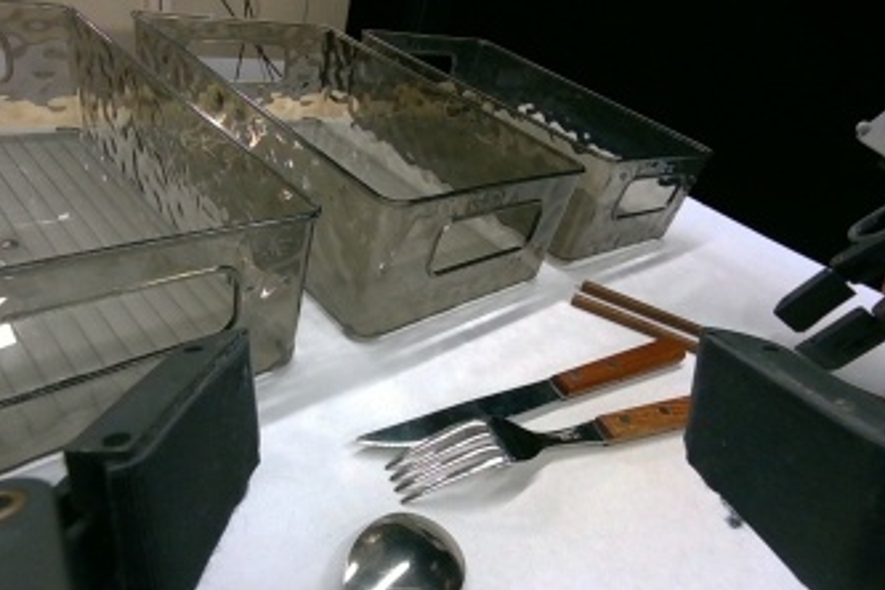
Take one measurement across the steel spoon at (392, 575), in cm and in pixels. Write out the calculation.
Real size ≈ 3.9 cm
Edge pixels: (344, 575), (463, 575)
Size in pixels = 463 - 344 = 119 px
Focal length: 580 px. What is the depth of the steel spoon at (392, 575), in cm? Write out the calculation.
Depth = focal length * real size / size in pixels = 580 * 3.9 / 119 = 19.0 cm
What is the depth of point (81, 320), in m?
0.242
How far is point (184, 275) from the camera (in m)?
0.185
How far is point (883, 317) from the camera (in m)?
0.295
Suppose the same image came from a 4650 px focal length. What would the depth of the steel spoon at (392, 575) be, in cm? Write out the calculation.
Depth = focal length * real size / size in pixels = 4650 * 3.9 / 119 = 152.4 cm
